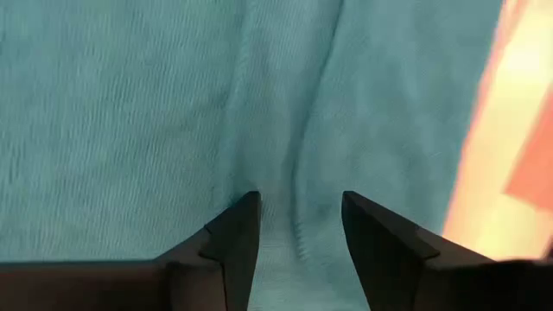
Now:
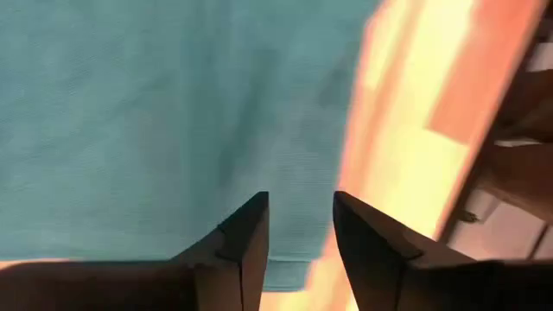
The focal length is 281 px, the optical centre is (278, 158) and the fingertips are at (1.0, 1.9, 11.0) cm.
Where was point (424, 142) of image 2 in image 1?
[502, 204]
